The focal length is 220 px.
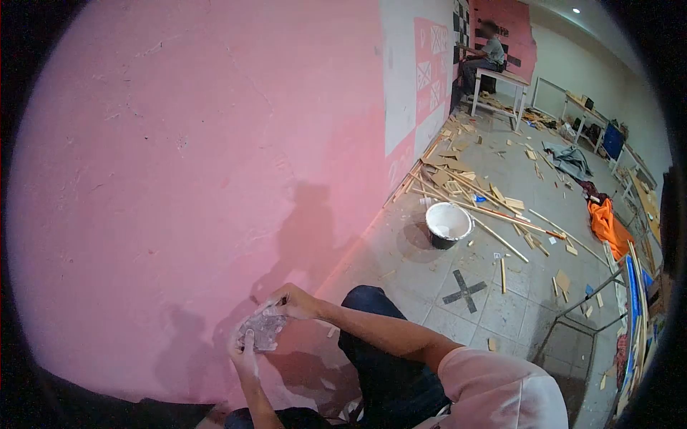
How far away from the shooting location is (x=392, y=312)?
1.666 ft

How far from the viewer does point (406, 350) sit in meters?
0.38

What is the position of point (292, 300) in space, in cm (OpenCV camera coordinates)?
(-11.3, 17.1, 45.2)

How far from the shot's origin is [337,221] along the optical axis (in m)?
1.16

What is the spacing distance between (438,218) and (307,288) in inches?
36.20

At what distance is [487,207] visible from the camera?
150.6 centimetres

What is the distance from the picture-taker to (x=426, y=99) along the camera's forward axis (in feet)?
5.18

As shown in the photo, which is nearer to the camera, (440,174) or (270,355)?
(270,355)

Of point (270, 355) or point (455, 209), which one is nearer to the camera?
point (270, 355)

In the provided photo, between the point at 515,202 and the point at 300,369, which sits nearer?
the point at 300,369

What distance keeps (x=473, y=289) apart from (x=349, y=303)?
98.0cm

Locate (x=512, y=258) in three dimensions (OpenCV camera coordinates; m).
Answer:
(1.165, 0.242, 1.177)

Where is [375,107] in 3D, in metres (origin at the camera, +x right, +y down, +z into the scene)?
(0.160, -0.580, 0.981)

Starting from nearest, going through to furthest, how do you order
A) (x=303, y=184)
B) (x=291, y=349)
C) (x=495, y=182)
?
(x=303, y=184), (x=291, y=349), (x=495, y=182)

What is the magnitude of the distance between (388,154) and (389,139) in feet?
0.34

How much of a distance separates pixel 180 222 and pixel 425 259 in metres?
1.28

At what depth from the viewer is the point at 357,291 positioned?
557 millimetres

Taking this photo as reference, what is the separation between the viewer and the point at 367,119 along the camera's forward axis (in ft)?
3.21

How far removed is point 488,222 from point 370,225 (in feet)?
3.02

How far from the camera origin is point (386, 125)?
3.819 feet

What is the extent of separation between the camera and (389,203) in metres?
1.63

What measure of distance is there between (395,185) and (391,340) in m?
1.42

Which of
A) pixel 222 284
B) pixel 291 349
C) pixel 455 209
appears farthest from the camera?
pixel 455 209
